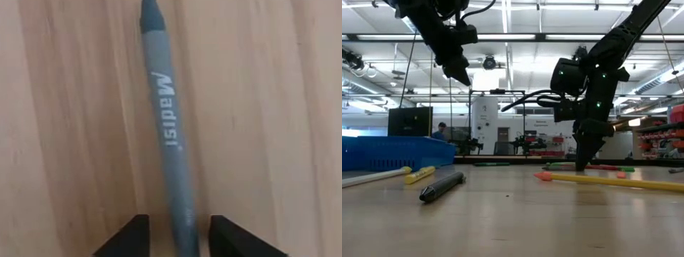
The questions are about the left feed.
is it lined up with the short grey wax crayon at pixel (167, 138) within 4 centimeters or not
(A) No
(B) Yes
=> (B) Yes
